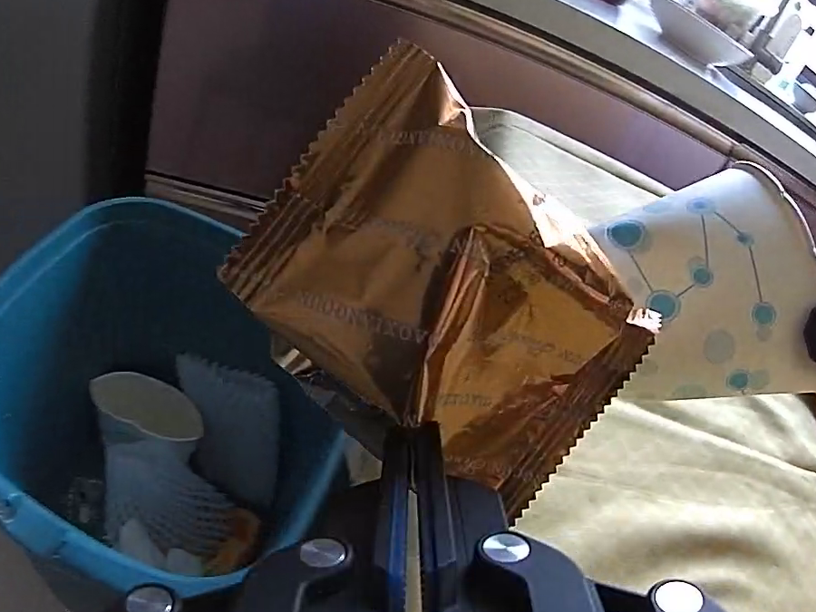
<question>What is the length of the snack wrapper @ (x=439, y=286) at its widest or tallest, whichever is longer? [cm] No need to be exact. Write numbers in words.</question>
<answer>eight centimetres</answer>
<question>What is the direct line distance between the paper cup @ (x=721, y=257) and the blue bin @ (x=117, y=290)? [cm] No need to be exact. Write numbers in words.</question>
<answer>thirty-two centimetres</answer>
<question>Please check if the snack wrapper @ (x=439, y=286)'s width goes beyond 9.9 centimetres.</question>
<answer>no</answer>
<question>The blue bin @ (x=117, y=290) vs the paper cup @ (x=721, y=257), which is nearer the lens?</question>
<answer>the paper cup</answer>
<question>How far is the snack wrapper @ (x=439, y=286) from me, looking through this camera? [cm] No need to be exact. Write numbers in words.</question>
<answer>eleven centimetres</answer>
